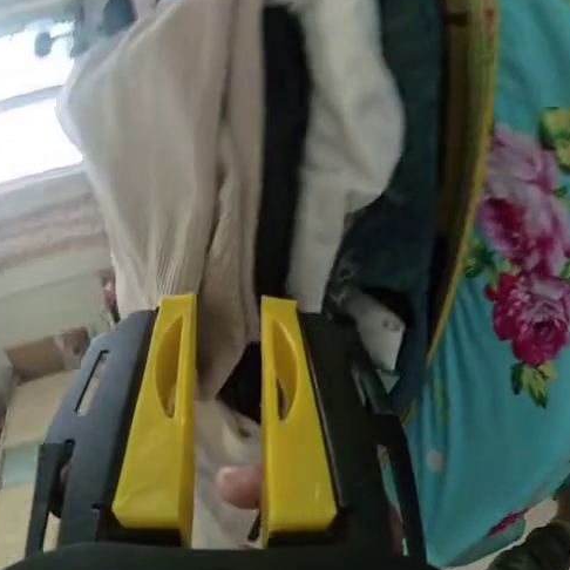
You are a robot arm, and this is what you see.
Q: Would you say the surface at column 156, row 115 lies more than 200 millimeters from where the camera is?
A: yes
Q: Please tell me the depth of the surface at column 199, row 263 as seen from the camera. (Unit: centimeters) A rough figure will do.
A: 26 centimeters.
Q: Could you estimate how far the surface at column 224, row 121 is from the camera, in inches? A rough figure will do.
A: Close to 10 inches.
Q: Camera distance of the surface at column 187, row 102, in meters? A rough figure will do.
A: I'd say 0.24 meters.
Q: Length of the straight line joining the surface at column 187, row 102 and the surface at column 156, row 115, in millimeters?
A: Close to 42 millimeters.
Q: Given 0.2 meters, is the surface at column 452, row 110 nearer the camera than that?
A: no
